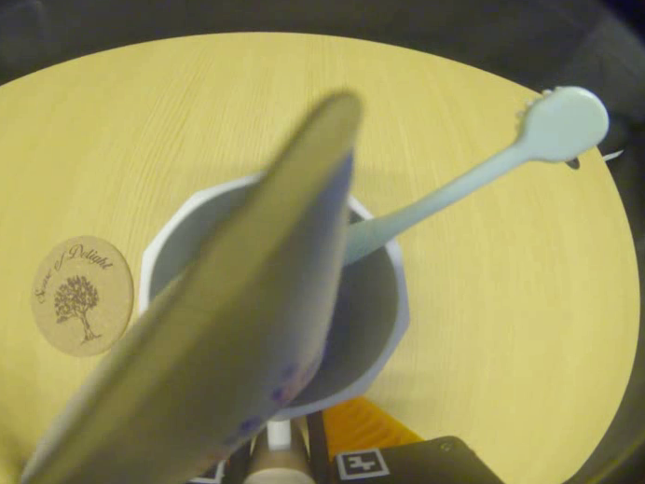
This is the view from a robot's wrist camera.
Prompt: please estimate depth for the surface at (365,144)
[A] 0.207 m
[B] 0.109 m
[C] 0.057 m
Response: [A]

Prompt: Please report the distance between the lens and the surface at (249,91).
[A] 0.417 m
[B] 0.214 m
Response: [B]

Prompt: Is the surface at (145,229) in front of the surface at (358,99), as seen from the camera?
[A] No
[B] Yes
Response: [B]

Prompt: Find the depth of the surface at (89,294).
[A] 0.139 m
[B] 0.298 m
[C] 0.065 m
Response: [A]

Prompt: The surface at (36,205) is how far from the camera?
[A] 0.290 m
[B] 0.152 m
Response: [B]

